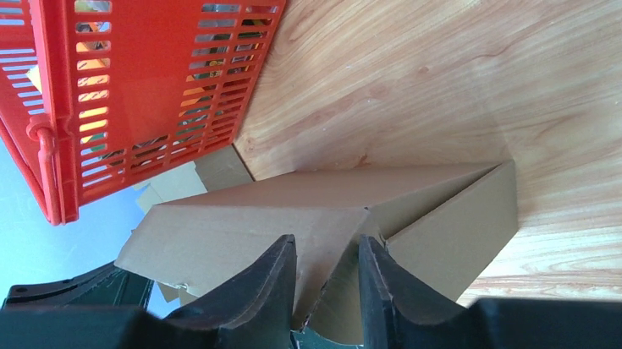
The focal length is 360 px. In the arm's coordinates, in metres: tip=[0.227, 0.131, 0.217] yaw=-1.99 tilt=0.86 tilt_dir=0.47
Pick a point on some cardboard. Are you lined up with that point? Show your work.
Cardboard: at (433, 209)
Where the gripper would land if lowered vertically: (338, 231)
Gap right in the picture ≈ 0.011 m
Gap up in the picture ≈ -0.008 m (measured parallel to the ground, though from here the point appears above the landing spot)
Picture right, in the arm's axes = (cos(yaw), sin(yaw)) = (cos(-1.99), sin(-1.99)) = (-0.407, -0.913)
Picture up, in the arm's axes = (-sin(yaw), cos(yaw)) = (0.913, -0.407)
Move = gap right * picture right + gap up * picture up = 0.011 * (-0.407, -0.913) + (-0.008) * (0.913, -0.407) = (-0.012, -0.007) m
Target = tip + move = (0.227, 0.131) + (-0.012, -0.007) = (0.215, 0.124) m
Length of the move = sqrt((-0.012)^2 + (-0.007)^2) = 0.014 m
Lined up (within 0.02 m)? 0.014 < 0.02, so yes
